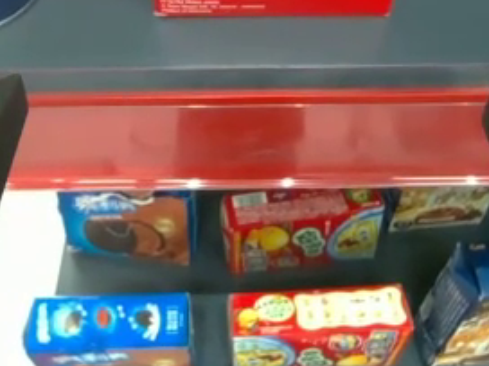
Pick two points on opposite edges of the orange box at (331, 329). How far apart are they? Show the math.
Real size ≈ 15.2 cm
Opposite edges: (232, 336), (412, 324)
Size in the image = √((412 - 232)² + (336 - 324)²) = 180 px
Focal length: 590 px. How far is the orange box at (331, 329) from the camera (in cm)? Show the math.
Distance from the camera = focal length × real size / size in the image = 590 × 15.2 / 180 = 49.8 cm
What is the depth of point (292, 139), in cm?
21.4
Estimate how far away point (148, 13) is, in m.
0.236
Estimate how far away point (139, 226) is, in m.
0.595
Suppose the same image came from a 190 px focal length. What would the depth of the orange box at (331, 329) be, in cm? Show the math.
Distance from the camera = focal length × real size / size in the image = 190 × 15.2 / 180 = 16.0 cm
